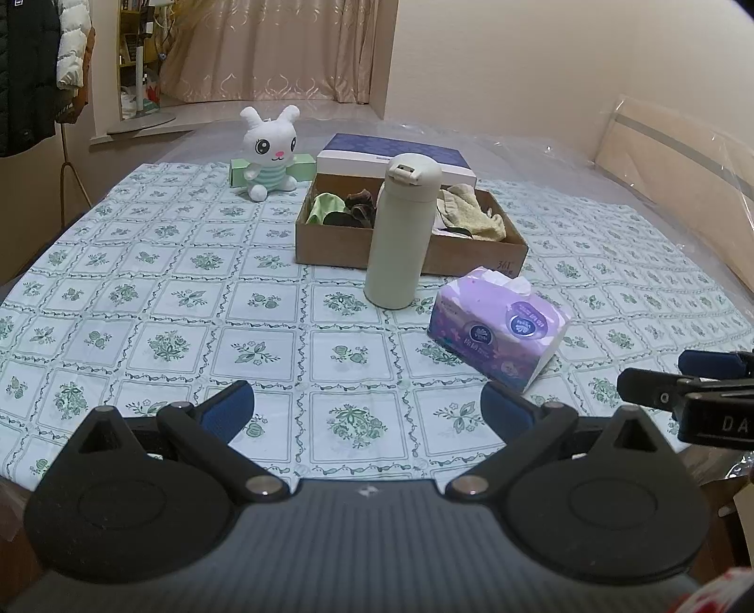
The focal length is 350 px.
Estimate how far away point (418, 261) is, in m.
0.41
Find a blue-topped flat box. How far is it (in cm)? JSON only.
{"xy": [361, 146], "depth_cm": 81.3}
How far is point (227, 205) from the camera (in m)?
0.62
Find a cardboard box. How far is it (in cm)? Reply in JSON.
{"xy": [465, 256], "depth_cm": 48.6}
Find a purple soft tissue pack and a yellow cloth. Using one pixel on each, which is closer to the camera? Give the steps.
Purple soft tissue pack: at (500, 323), depth ≈ 33.1 cm
Yellow cloth: at (471, 215), depth ≈ 54.9 cm
Compare the depths: 33.1 < 54.9
Answer: purple soft tissue pack
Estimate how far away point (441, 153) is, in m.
0.85
